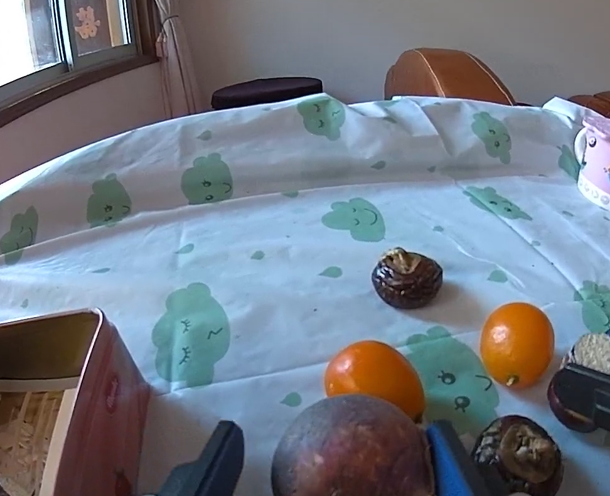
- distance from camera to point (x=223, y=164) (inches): 13
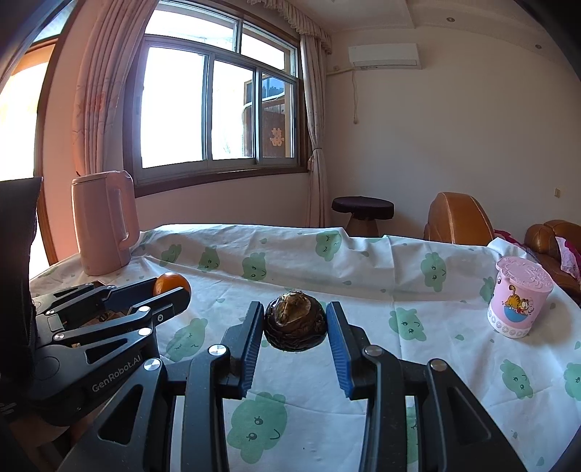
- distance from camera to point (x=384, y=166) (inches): 83
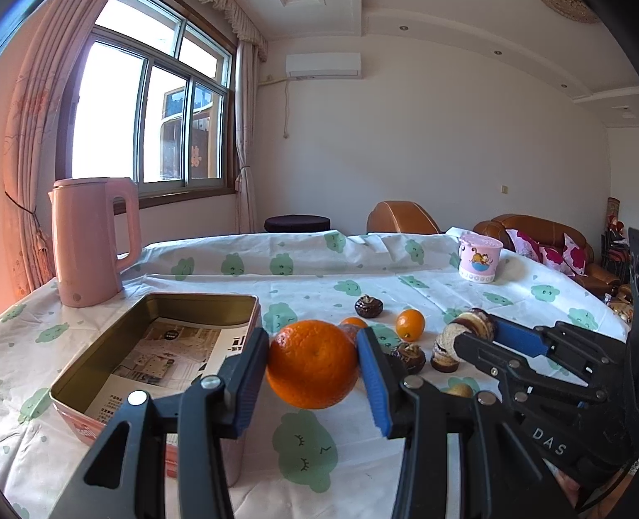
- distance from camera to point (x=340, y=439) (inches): 6
